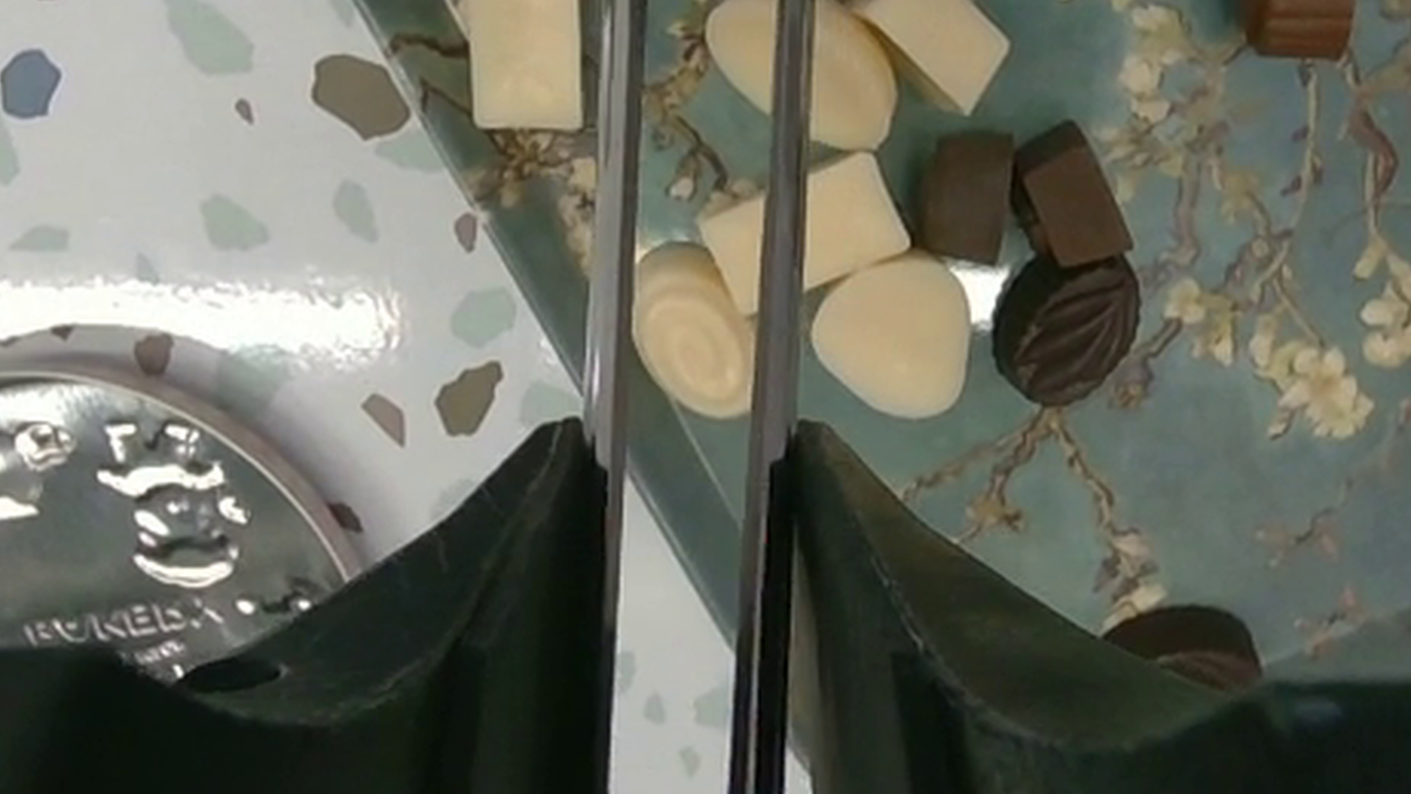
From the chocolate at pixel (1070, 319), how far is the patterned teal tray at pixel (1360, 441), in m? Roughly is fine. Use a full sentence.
The distance from the chocolate at pixel (1070, 319) to the patterned teal tray at pixel (1360, 441) is 0.08 meters.
